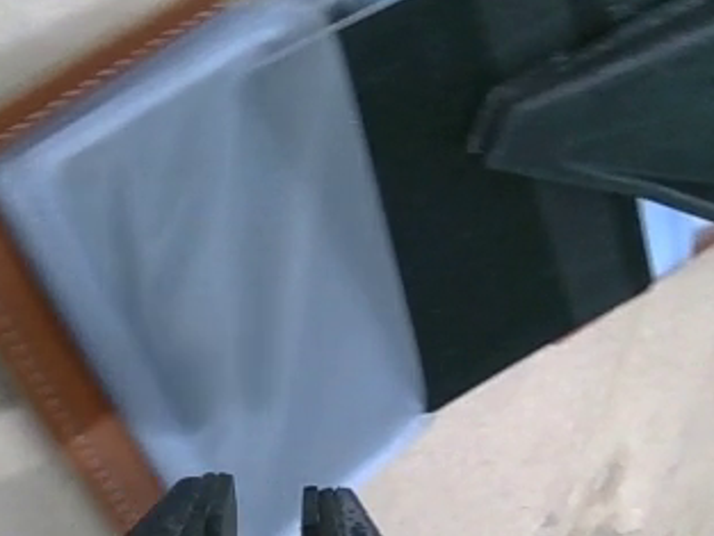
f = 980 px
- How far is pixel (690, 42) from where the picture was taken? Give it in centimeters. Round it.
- 15 centimeters
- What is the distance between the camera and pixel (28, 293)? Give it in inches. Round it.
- 6 inches
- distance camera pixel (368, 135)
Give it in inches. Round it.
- 6 inches
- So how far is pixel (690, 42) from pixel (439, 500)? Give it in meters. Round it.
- 0.13 meters
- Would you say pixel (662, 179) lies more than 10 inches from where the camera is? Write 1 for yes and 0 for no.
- 0
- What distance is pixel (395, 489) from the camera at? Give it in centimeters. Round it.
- 22 centimeters
